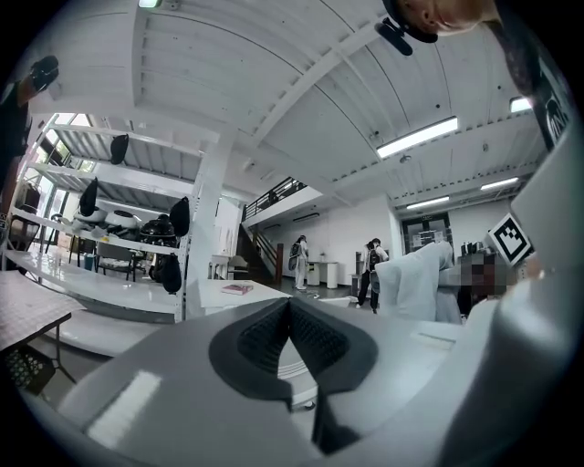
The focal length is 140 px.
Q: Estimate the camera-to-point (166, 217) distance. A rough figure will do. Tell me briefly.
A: 1.3 m, roughly.
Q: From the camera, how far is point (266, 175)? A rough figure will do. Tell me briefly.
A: 7.1 m or so.
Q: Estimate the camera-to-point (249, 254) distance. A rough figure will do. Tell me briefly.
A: I'd estimate 5.2 m.
